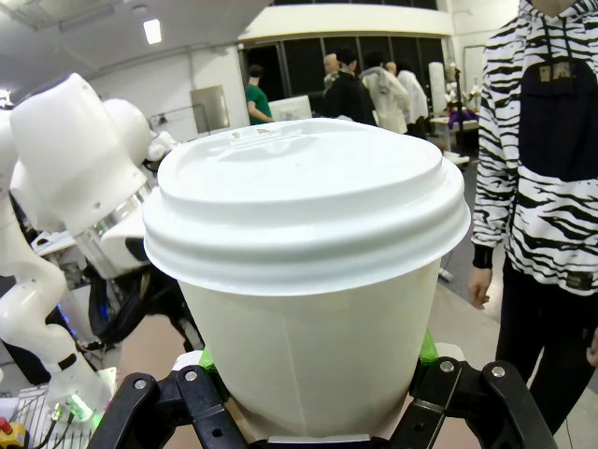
**Between the spot at pixel (330, 97) and the spot at pixel (70, 145), which is nearer the lens?**
The spot at pixel (70, 145)

**What's the distance from my viewpoint to the spot at pixel (66, 57)?**
Roughly 10.4 feet

**How far would I have to move to get from the spot at pixel (44, 257) to the spot at pixel (461, 59) in a straight line?**
Roughly 25.5 feet

**The spot at pixel (70, 145) from the spot at pixel (66, 57), distance?**
Roughly 15.0 feet

